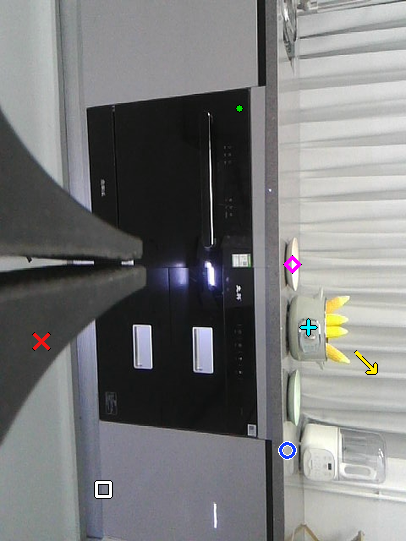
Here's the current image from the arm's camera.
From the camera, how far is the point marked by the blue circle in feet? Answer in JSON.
{"value_ft": 4.9}
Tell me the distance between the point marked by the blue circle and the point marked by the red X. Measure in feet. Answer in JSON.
{"value_ft": 5.2}
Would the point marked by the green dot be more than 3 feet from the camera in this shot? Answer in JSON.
{"value": true}
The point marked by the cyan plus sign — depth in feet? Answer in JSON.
{"value_ft": 4.7}
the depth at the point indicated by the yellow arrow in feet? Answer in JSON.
{"value_ft": 6.2}
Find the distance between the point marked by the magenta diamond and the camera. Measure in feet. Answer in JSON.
{"value_ft": 5.2}
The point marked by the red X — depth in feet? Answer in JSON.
{"value_ft": 0.2}
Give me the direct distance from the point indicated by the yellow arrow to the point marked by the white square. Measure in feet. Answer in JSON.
{"value_ft": 4.1}
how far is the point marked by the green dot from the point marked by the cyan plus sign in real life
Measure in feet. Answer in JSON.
{"value_ft": 2.5}
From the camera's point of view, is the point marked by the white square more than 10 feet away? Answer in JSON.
{"value": false}
